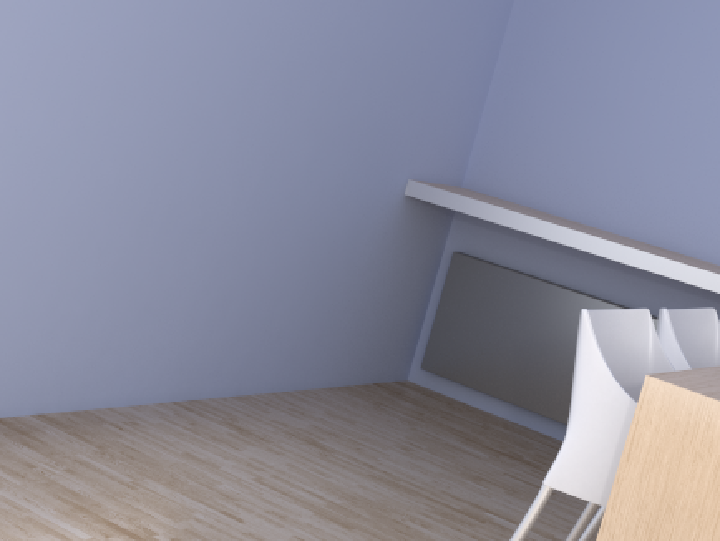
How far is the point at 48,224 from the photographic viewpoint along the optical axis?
13.2 feet

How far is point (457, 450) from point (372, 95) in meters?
1.30

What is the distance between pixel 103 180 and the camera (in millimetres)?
4170

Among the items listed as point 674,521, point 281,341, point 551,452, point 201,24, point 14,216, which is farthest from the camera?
point 551,452

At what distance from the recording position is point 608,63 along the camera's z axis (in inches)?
227

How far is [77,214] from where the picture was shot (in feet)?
13.5

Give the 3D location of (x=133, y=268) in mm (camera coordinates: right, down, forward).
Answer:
(-683, -8, 4404)

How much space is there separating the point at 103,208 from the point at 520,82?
2.31m

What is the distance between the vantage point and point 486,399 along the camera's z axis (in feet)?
19.7

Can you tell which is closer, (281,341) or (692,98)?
(281,341)

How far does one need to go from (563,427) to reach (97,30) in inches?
107

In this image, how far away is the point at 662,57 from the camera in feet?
18.6

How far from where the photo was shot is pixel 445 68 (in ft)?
18.6

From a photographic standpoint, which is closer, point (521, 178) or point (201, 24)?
point (201, 24)

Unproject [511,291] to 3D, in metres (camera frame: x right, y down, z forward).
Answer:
(0.60, 0.08, 5.87)

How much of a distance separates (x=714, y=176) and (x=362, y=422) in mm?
1618

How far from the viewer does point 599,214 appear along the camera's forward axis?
5.78 meters

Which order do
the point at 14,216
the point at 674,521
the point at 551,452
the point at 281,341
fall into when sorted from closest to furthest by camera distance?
the point at 674,521
the point at 14,216
the point at 281,341
the point at 551,452

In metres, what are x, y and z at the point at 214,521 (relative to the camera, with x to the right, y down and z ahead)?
(-0.37, 0.64, 3.74)

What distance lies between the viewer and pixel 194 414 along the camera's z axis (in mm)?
4718

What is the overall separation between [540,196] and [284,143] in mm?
1410

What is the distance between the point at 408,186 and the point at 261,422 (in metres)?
1.28

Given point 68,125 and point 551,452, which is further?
point 551,452
